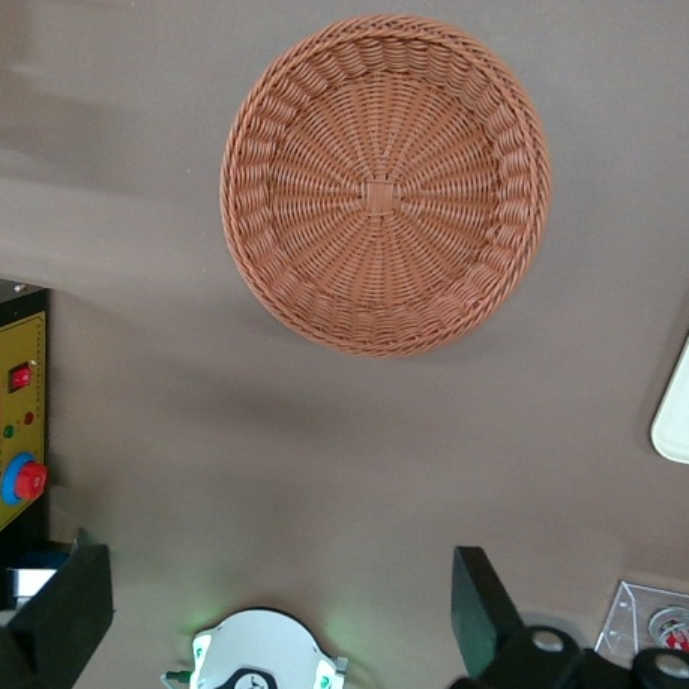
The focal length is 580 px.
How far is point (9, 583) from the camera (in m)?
0.671
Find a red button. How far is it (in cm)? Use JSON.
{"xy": [30, 484], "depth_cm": 63.3}
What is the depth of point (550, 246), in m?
0.567
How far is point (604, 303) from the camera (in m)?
0.578
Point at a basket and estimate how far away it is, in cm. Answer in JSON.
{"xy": [388, 165], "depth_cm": 55.0}
